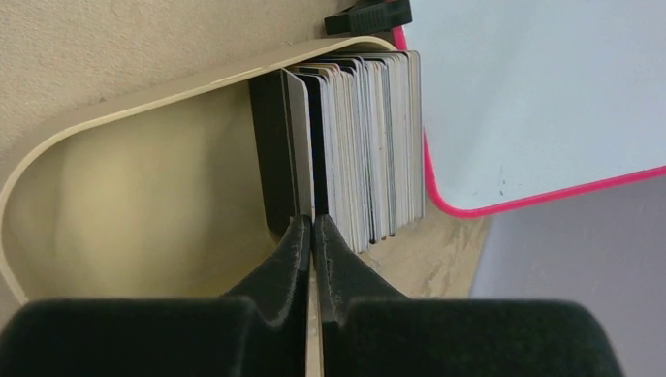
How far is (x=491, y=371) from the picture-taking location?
0.032m

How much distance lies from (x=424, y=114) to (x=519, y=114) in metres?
0.050

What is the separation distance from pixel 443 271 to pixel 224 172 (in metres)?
0.230

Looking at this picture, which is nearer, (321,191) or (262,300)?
(262,300)

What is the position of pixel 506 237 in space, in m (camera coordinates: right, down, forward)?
(0.163, 0.046, 0.402)

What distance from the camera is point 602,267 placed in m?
0.347

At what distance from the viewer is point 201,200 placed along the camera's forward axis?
0.656ft

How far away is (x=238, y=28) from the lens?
195 mm

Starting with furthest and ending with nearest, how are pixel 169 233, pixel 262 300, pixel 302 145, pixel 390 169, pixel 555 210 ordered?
pixel 555 210 → pixel 169 233 → pixel 390 169 → pixel 302 145 → pixel 262 300

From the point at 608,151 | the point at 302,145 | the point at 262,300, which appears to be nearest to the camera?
the point at 262,300

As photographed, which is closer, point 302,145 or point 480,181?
point 302,145

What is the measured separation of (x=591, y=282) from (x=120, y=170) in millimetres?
360

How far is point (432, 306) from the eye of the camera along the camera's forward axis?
35 millimetres

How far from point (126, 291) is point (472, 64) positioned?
200mm

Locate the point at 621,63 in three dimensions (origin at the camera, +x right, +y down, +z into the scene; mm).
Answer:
(144, -63, 213)

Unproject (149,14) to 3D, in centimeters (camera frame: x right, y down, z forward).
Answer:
(-7.6, -7.2, 16.9)

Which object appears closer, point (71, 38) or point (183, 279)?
point (71, 38)

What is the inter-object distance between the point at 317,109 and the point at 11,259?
4.57 inches

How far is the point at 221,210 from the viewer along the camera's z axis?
20.8 centimetres

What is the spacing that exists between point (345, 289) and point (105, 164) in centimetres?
13.4

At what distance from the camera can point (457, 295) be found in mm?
387

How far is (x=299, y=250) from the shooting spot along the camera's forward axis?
10.7 centimetres

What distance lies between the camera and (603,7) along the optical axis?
0.664 feet
